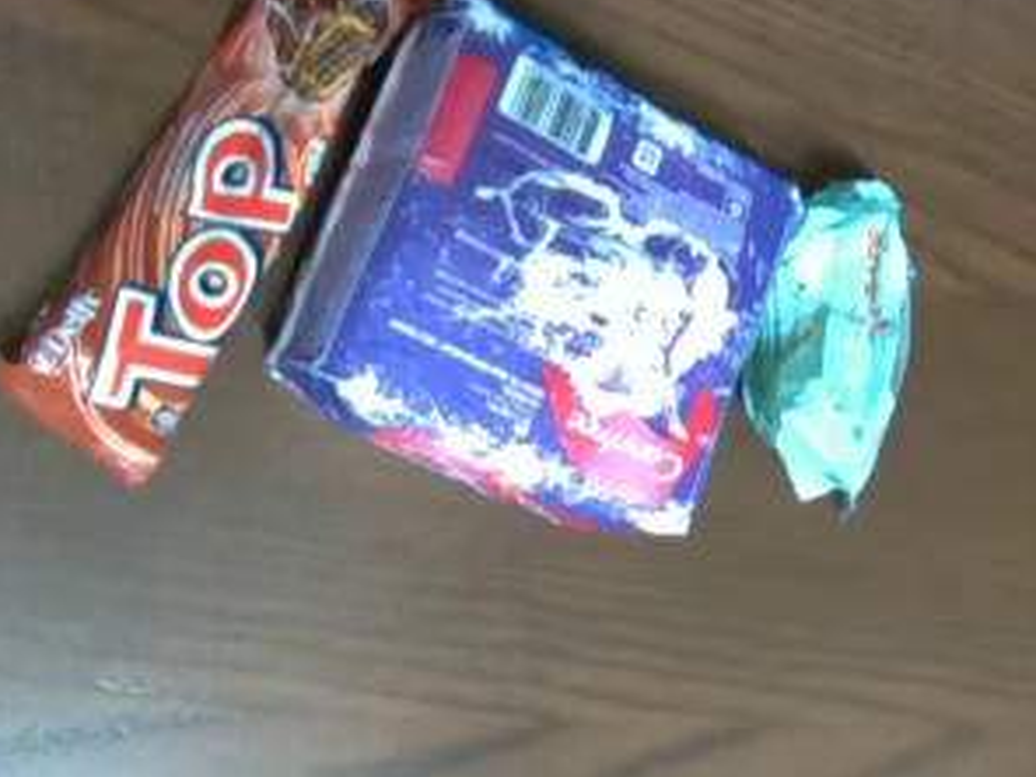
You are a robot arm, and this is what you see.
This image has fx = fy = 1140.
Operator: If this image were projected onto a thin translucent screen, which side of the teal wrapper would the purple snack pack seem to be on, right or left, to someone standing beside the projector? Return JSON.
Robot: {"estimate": "left"}
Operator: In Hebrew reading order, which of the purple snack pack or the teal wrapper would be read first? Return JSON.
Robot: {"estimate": "the teal wrapper"}
